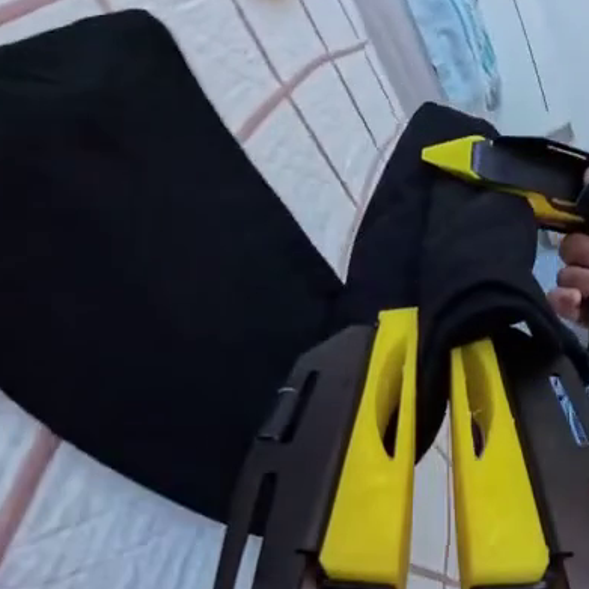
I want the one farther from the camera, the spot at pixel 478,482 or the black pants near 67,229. The black pants near 67,229.
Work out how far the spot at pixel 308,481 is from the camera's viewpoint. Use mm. 76 mm.
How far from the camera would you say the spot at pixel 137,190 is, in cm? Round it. 27 cm.
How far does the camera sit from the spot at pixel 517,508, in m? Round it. 0.06 m.
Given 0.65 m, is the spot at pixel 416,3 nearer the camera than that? No.
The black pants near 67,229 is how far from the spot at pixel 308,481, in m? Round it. 0.21 m.
